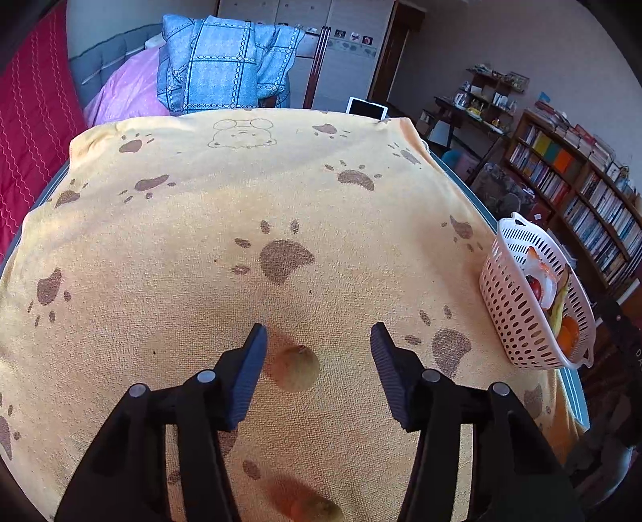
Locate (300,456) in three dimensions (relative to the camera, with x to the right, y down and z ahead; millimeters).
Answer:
(-11, 112, 112)

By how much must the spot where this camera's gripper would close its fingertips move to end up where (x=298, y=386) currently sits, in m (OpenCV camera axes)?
(-0.012, 0.041, 0.010)

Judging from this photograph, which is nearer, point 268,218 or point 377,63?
point 268,218

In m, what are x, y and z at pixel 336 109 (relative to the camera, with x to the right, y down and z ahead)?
(0.245, -2.153, 2.927)

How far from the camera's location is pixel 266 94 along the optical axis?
56.8 centimetres

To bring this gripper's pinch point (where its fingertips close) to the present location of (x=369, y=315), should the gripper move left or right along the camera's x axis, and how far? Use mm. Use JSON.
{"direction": "right", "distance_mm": 39}

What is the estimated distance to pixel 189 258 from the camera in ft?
0.581

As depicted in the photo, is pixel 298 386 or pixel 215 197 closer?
pixel 298 386

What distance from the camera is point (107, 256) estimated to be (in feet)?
0.511

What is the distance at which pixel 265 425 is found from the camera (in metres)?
0.121

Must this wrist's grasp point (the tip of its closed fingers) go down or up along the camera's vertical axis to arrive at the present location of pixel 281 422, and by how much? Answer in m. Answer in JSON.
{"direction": "down", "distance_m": 0.059}

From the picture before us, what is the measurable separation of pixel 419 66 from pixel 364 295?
16.018ft

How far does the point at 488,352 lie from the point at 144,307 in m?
0.292

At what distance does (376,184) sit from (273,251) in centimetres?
16.4

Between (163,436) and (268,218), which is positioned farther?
(268,218)

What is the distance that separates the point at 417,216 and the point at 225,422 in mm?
277

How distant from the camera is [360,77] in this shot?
2.757 m

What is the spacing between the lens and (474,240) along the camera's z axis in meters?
0.278

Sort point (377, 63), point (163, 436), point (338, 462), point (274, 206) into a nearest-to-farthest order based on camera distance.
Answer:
point (163, 436)
point (338, 462)
point (274, 206)
point (377, 63)

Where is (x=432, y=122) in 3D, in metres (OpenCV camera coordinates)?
(1.504, -1.880, 2.614)

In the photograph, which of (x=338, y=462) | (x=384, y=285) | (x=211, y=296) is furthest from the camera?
(x=384, y=285)

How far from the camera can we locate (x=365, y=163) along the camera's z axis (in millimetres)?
314

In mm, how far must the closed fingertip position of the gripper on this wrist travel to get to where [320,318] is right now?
44

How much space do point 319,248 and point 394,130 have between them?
14.47 inches

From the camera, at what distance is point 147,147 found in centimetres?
26.5

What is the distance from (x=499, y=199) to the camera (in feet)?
4.893

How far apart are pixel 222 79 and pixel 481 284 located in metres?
0.643
